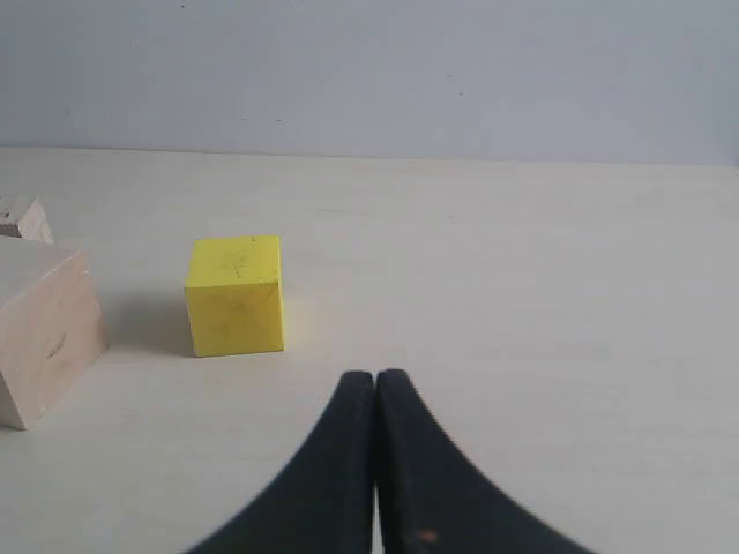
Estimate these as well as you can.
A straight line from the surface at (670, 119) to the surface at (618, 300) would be 0.30 meters long.
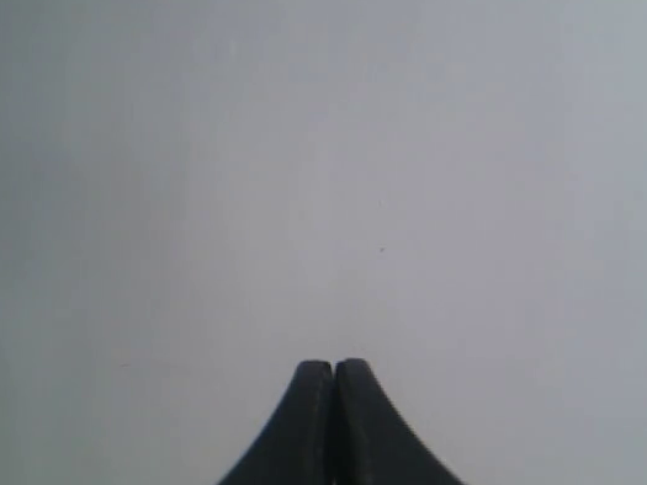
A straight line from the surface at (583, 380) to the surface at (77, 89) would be 0.64 meters long.
